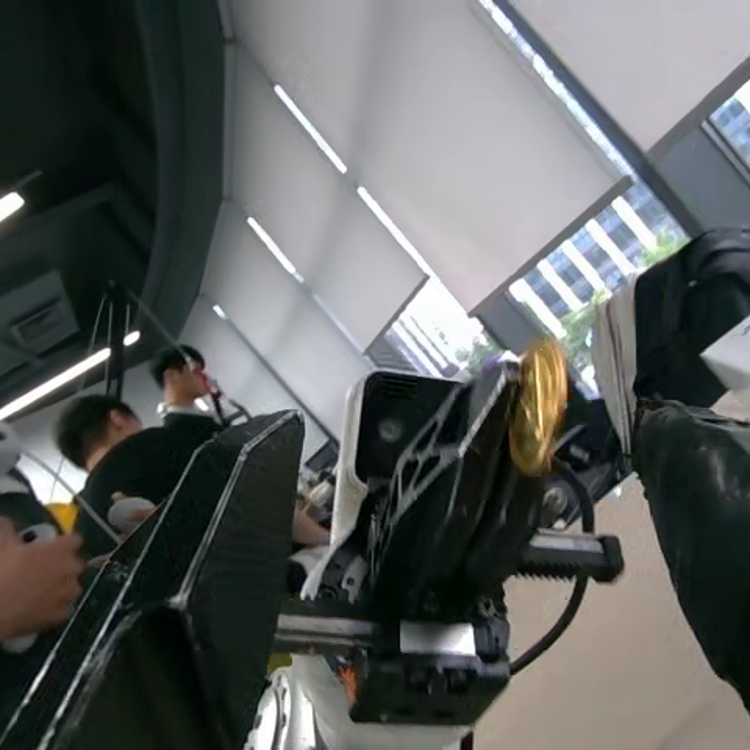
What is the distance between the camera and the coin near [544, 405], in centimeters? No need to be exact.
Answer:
9 cm.
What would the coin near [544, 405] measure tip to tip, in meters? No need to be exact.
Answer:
0.02 m.
